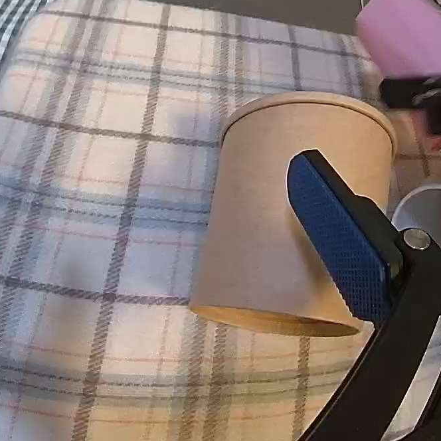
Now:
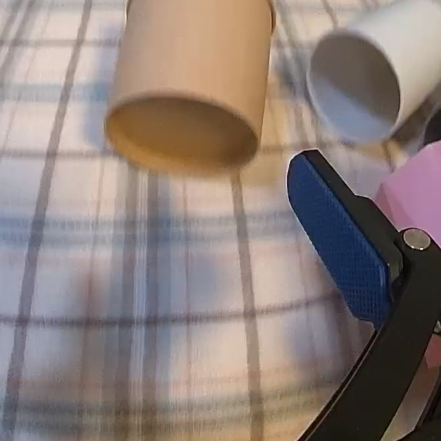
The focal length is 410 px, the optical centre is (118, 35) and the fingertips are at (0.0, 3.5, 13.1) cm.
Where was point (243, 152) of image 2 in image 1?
[330, 328]
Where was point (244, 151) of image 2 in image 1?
[331, 328]
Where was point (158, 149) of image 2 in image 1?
[238, 313]
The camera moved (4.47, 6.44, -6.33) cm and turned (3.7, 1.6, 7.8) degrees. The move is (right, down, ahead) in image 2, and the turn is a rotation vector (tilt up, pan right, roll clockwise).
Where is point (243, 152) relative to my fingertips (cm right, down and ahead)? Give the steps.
Match in image 1: (330, 328)
Lens distortion: too large to triangulate
Depth by eye: about 18.2 cm
Right of the camera: about 5.9 cm
Down from the camera: about 5.5 cm
Offset = (right, down, depth) - fingertips = (5.9, 5.5, 18.2) - (0.0, 3.5, 13.1) = (5.9, 2.0, 5.1) cm
Between the fingers? no
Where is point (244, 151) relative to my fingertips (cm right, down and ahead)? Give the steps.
Match in image 1: (331, 328)
Lens distortion: too large to triangulate
Depth by eye: about 18.2 cm
Right of the camera: about 5.9 cm
Down from the camera: about 5.5 cm
Offset = (right, down, depth) - fingertips = (5.9, 5.5, 18.2) - (0.0, 3.5, 13.1) = (5.9, 2.0, 5.1) cm
Between the fingers? no
